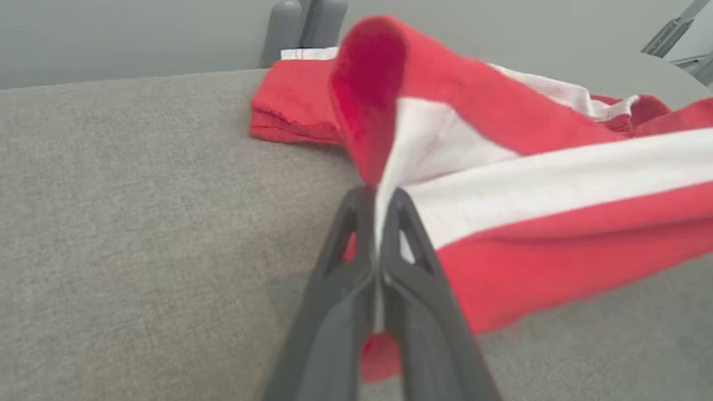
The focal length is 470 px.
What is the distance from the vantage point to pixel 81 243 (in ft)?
0.653

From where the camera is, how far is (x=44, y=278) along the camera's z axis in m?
0.186

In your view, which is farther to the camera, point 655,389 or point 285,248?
point 655,389

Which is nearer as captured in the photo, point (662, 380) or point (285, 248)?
point (285, 248)

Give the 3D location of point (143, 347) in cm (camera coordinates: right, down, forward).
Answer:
(-7.8, 5.4, 18.2)

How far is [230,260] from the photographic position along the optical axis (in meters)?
0.216

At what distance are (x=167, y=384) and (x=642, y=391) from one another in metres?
0.242

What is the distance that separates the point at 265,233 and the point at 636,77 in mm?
514

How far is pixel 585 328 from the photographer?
266 millimetres

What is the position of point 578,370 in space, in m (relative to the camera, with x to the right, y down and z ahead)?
(0.117, 0.089, 0.248)

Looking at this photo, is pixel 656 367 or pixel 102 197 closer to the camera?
pixel 102 197

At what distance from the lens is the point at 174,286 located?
20.1cm

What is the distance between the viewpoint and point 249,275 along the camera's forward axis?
21.4 centimetres

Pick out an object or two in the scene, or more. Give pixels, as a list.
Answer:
- cloth (638, 185)

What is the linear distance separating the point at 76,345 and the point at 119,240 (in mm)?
45

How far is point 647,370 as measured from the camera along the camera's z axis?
0.268 m

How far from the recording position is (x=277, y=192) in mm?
248

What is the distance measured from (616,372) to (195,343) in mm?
219
